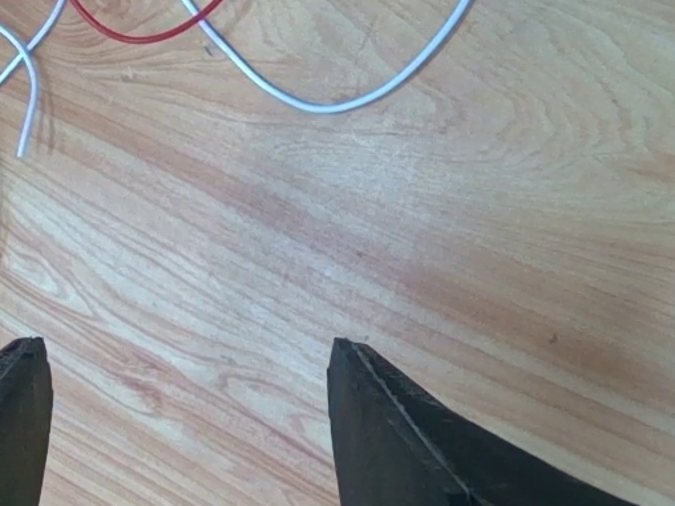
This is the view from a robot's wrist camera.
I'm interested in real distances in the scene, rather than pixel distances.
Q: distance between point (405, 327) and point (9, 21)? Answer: 6.3 inches
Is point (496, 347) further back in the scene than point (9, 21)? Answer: no
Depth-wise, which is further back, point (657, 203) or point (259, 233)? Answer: point (259, 233)
